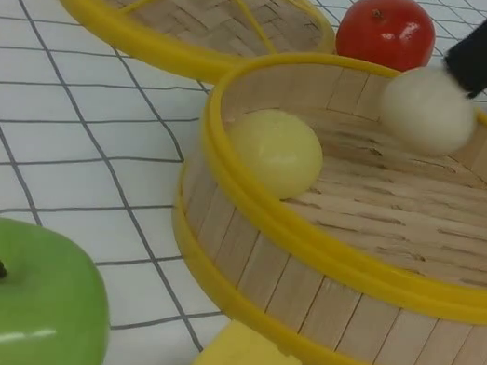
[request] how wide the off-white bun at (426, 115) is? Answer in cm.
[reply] 5.7 centimeters
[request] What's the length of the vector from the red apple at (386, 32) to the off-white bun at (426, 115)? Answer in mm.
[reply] 165 millimeters
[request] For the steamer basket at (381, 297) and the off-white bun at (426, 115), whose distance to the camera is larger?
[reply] the off-white bun
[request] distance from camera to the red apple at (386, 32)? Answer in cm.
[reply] 63.1 centimeters
